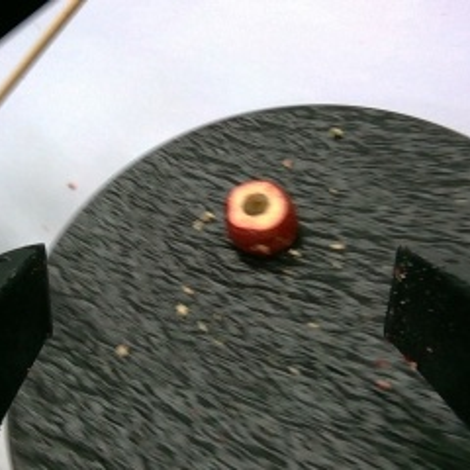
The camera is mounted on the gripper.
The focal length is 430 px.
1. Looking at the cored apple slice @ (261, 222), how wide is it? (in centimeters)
2.8
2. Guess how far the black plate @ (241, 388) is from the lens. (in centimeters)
15.2
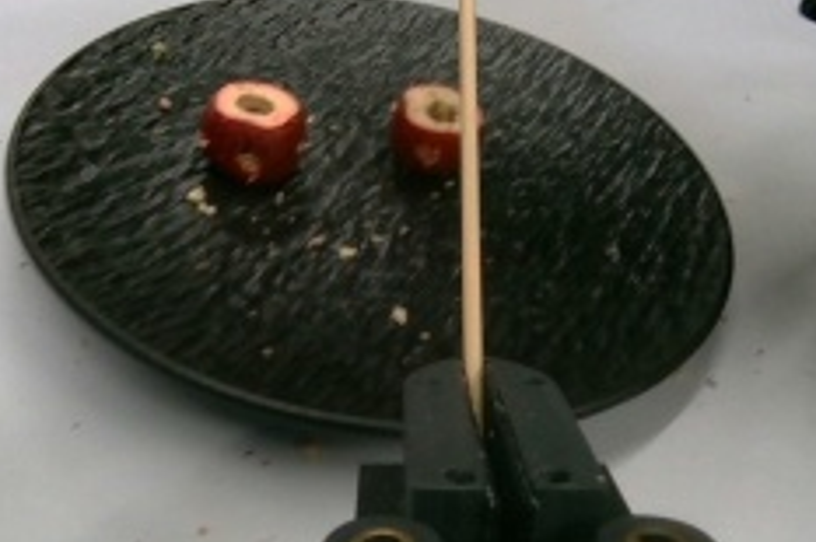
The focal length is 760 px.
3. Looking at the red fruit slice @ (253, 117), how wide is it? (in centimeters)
3.0
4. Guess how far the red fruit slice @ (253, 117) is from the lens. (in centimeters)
21.5
